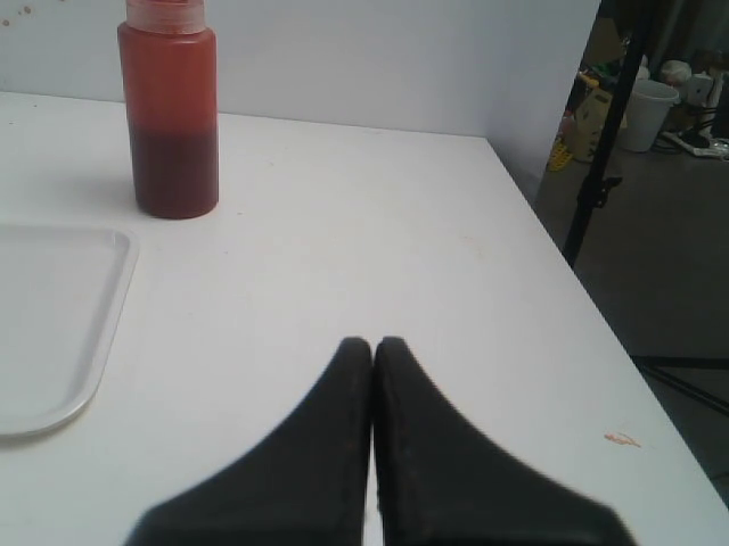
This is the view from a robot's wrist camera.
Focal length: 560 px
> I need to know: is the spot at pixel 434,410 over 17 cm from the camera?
No.
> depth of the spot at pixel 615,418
35.7 cm.
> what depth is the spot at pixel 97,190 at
49.9 cm.
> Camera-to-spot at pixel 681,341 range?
173.6 cm.
